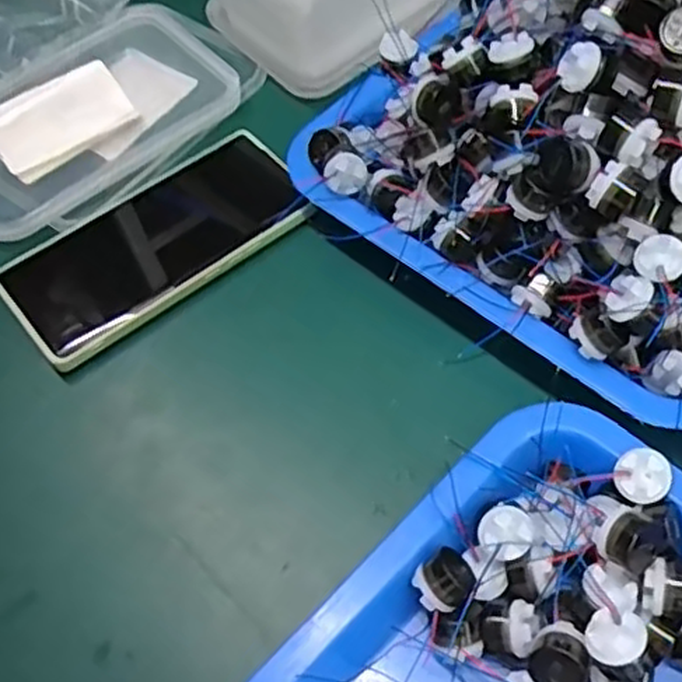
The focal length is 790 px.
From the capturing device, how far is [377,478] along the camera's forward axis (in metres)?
0.35

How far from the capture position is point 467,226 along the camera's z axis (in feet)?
1.21

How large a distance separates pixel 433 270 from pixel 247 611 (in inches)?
6.72

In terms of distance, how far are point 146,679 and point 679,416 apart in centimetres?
24.6

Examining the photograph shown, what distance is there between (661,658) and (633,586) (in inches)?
1.24

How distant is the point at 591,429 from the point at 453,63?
0.19 metres

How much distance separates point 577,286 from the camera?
35.3 cm

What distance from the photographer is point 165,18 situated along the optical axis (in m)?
0.52

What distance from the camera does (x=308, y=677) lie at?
0.944ft

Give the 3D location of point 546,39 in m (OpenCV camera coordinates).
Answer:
(0.104, -0.150, 0.395)

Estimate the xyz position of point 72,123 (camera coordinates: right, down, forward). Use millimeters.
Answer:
(-151, -122, 460)

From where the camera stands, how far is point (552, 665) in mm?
277

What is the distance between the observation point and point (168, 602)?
33.6 cm

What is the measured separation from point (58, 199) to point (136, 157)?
50mm

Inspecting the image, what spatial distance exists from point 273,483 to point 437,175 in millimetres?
164

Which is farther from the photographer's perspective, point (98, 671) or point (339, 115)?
point (339, 115)

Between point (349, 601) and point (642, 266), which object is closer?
point (349, 601)

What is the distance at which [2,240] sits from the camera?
0.43 metres

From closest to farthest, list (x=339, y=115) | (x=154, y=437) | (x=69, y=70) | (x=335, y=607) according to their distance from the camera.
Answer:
(x=335, y=607) < (x=154, y=437) < (x=339, y=115) < (x=69, y=70)

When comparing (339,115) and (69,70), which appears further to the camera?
(69,70)

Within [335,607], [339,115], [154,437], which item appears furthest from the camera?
[339,115]

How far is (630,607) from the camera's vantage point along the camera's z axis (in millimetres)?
282

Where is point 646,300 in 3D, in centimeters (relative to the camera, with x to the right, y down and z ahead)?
(12.6, -1.6, 31.6)
